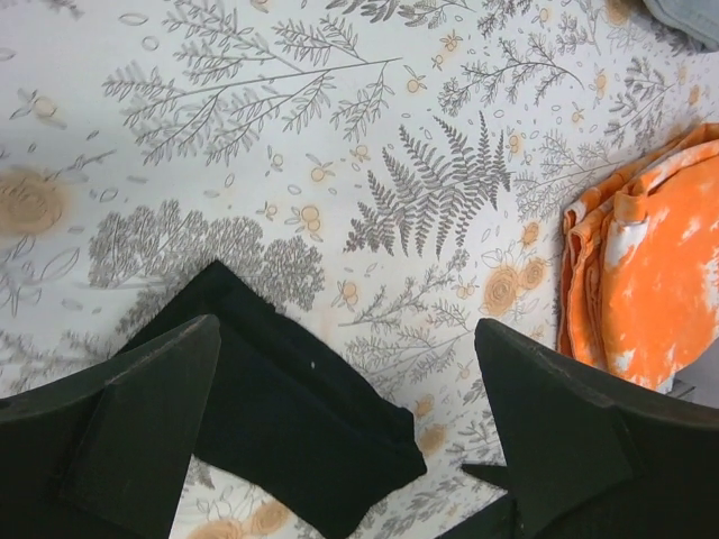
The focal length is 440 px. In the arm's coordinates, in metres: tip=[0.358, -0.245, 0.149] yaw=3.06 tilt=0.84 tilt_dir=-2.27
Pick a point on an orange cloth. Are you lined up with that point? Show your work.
Orange cloth: at (640, 261)
Spot straight below the gripper: (230, 264)
Error right in the picture ~ 0.343 m
Error up in the picture ~ -0.024 m
Picture right, in the arm's axes = (cos(yaw), sin(yaw)) = (cos(3.06), sin(3.06)) = (-0.997, 0.082)
Picture up, in the arm's axes = (-sin(yaw), cos(yaw)) = (-0.082, -0.997)
Move = error right * picture right + error up * picture up = 0.343 * (-0.997, 0.082) + (-0.024) * (-0.082, -0.997) = (-0.340, 0.052) m
Goal = tip + move = (0.358, -0.245) + (-0.340, 0.052) = (0.018, -0.193) m
Length of the move = sqrt((-0.340)**2 + 0.052**2) = 0.344 m
Lined up (within 0.02 m)? 0.344 >= 0.02, so no
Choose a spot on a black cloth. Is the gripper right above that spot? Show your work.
Black cloth: at (296, 423)
Spot straight below the gripper: (230, 264)
Error right in the picture ~ 0.032 m
Error up in the picture ~ -0.106 m
Picture right, in the arm's axes = (cos(yaw), sin(yaw)) = (cos(3.06), sin(3.06)) = (-0.997, 0.082)
Picture up, in the arm's axes = (-sin(yaw), cos(yaw)) = (-0.082, -0.997)
Move = error right * picture right + error up * picture up = 0.032 * (-0.997, 0.082) + (-0.106) * (-0.082, -0.997) = (-0.023, 0.108) m
Goal = tip + move = (0.358, -0.245) + (-0.023, 0.108) = (0.335, -0.137) m
Length of the move = sqrt((-0.023)**2 + 0.108**2) = 0.110 m
Lined up (within 0.02 m)? 0.110 >= 0.02, so no
